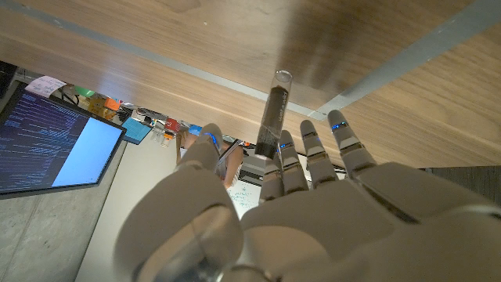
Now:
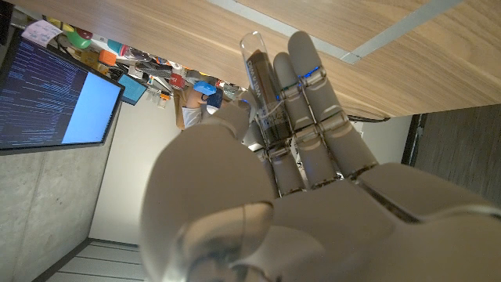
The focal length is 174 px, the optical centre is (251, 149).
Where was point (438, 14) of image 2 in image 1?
[395, 79]
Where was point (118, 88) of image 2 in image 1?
[119, 131]
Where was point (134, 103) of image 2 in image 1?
[138, 143]
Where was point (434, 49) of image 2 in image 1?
[404, 111]
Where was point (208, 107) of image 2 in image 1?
hidden
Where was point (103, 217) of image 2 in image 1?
[94, 260]
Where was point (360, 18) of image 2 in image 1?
[312, 81]
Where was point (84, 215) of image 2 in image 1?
[73, 258]
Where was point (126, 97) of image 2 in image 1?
[130, 137]
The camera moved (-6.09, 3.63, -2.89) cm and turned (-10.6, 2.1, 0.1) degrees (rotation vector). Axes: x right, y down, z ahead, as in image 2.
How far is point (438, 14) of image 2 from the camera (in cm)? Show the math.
Match in image 1: (395, 79)
Lens distortion: small, but non-square pixels can throw off triangulation
Depth by eye ≈ 15.3 cm
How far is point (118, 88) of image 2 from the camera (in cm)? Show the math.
Match in image 1: (119, 131)
Lens distortion: small, but non-square pixels can throw off triangulation
Depth by eye ≈ 105.4 cm
